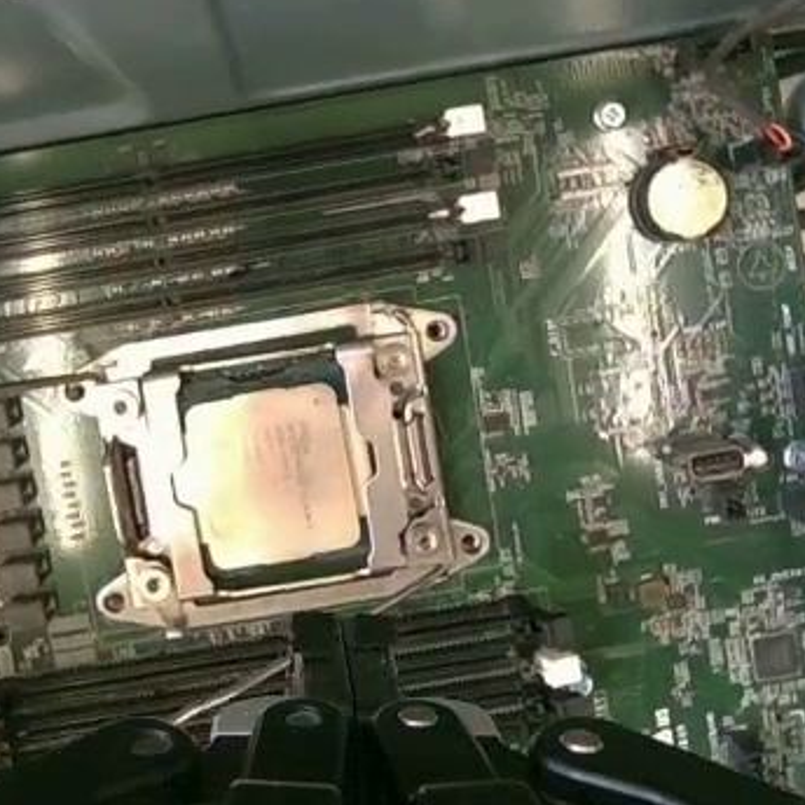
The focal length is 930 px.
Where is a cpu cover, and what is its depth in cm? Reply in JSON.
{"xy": [420, 427], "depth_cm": 23.2}
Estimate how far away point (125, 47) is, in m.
0.160
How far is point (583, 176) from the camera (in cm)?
23.6
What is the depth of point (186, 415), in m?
0.232
